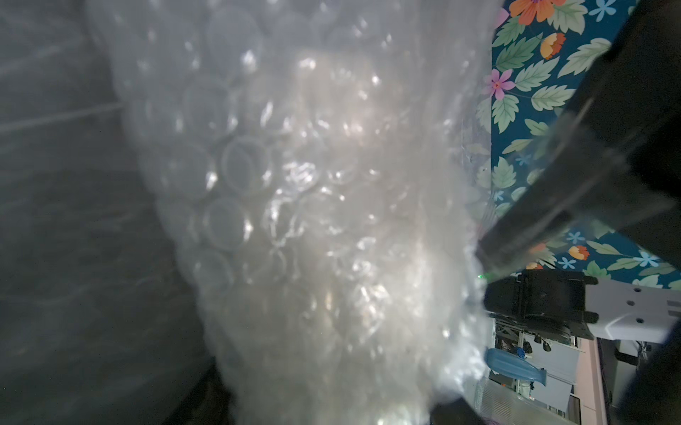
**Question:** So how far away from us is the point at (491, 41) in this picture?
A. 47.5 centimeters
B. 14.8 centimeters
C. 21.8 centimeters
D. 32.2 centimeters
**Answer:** A.

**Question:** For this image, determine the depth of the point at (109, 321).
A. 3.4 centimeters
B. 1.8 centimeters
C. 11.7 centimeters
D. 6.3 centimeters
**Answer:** D.

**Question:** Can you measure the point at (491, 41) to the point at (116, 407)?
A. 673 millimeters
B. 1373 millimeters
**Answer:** A.

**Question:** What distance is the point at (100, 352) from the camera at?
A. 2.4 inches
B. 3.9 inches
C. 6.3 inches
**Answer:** A.

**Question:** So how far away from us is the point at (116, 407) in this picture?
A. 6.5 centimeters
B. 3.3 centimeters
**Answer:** A.

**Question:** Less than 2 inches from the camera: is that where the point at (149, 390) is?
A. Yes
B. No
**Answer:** B.

